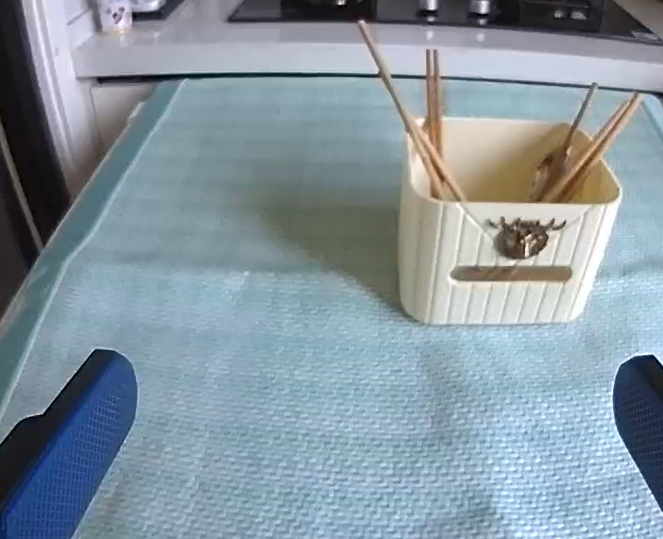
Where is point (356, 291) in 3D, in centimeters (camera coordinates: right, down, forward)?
(2.2, 1.9, 49.9)

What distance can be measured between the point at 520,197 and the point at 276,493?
1.098 ft

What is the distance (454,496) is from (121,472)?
227 millimetres

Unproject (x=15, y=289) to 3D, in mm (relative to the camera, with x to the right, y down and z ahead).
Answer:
(-693, 63, 1119)

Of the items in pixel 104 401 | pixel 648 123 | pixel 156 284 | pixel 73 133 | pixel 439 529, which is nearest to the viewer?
pixel 104 401

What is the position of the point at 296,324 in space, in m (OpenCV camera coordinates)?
(-0.029, 0.045, 0.473)

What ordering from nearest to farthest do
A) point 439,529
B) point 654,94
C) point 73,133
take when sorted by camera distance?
point 439,529 → point 654,94 → point 73,133

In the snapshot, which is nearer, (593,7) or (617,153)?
(617,153)

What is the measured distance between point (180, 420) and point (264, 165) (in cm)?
34.2

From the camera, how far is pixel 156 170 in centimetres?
64.9

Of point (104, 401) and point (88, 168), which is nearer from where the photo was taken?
point (104, 401)

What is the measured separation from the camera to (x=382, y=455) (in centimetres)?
38.0

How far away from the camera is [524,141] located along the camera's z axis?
1.573 feet

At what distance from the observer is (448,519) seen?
33.9cm

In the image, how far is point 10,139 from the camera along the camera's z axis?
861 millimetres

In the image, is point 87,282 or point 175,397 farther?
point 87,282

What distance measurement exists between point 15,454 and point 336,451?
0.324m

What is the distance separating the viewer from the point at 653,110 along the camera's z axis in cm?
73.9

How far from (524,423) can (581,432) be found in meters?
0.043

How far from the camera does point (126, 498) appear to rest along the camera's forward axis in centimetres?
35.4

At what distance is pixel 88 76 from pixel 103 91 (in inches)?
1.48

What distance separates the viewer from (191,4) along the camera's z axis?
0.965 meters

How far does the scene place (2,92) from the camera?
0.802 meters
